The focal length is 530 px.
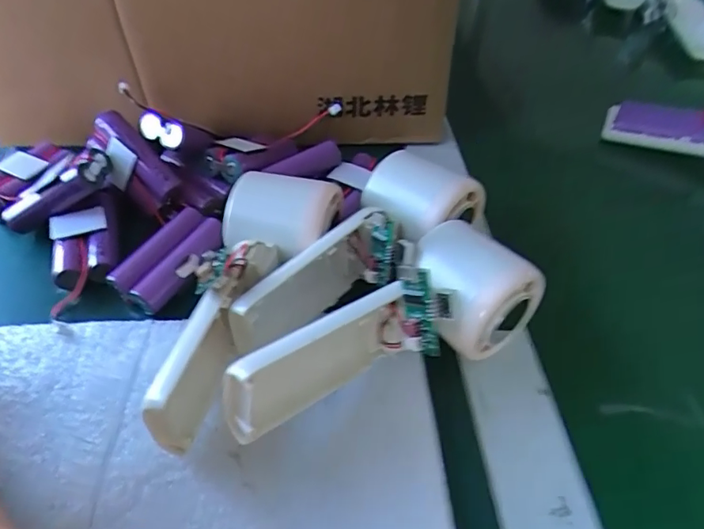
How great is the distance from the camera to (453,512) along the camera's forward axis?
0.227 meters

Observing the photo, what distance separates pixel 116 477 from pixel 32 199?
0.186 meters

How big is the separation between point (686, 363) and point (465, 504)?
373mm

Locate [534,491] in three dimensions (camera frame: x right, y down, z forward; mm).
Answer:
(81, 101, 236)

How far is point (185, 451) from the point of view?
22.9cm

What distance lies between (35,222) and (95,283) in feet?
0.208

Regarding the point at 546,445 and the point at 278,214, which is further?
the point at 278,214

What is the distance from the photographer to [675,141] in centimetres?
41.5

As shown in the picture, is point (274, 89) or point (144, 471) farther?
point (274, 89)

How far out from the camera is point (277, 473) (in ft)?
0.757

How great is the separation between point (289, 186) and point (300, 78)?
0.179 m

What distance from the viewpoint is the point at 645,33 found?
589 mm

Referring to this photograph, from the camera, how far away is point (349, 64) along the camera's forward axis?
36.7 cm

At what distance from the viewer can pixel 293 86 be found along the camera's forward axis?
46.6 centimetres

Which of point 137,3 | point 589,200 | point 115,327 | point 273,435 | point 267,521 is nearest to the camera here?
point 267,521

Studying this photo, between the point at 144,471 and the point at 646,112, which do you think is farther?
the point at 646,112

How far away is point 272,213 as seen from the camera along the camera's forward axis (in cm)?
29.6

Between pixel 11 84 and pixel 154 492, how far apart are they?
29.5cm

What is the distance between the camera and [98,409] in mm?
247

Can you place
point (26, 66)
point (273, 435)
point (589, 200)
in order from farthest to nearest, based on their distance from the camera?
point (589, 200) → point (26, 66) → point (273, 435)

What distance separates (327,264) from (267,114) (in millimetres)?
333

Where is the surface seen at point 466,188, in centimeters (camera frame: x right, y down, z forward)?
(6.4, -4.2, 29.7)

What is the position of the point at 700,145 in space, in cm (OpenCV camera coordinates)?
(26.8, -9.1, 40.7)
